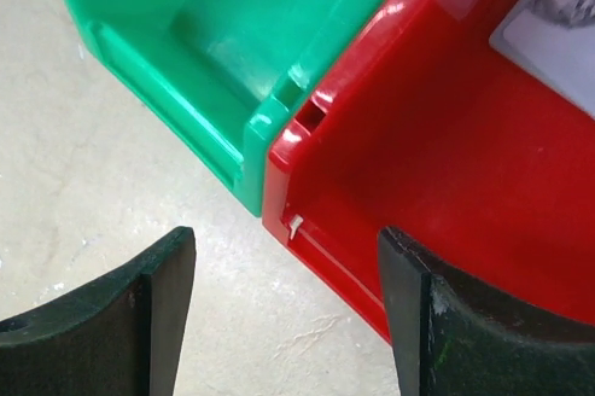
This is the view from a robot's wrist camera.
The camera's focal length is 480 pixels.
How far to the side of the end effector does the card at (585, 30) lie, in cm? -> right 10.6 cm
What's the approach distance from the fingertips to the card at (585, 30), in cm? -> 6.4 cm
